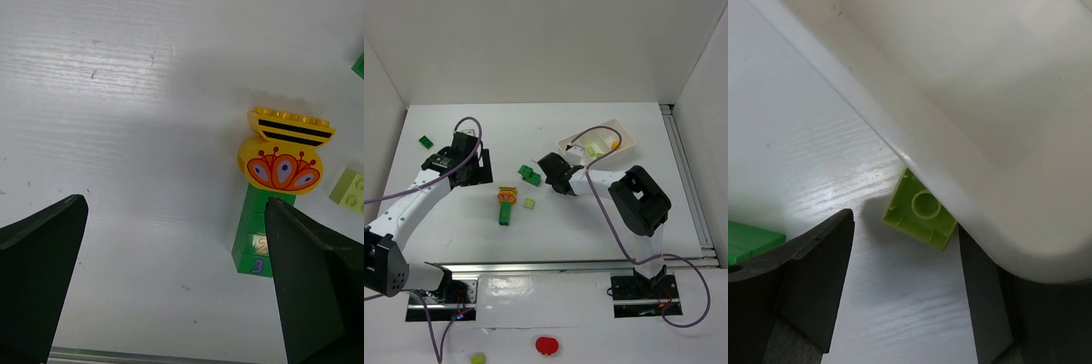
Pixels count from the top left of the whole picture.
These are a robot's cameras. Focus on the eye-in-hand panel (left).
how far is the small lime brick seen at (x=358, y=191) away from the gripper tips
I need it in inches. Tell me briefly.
The fingertips are 7.9 inches from the small lime brick seen at (x=358, y=191).

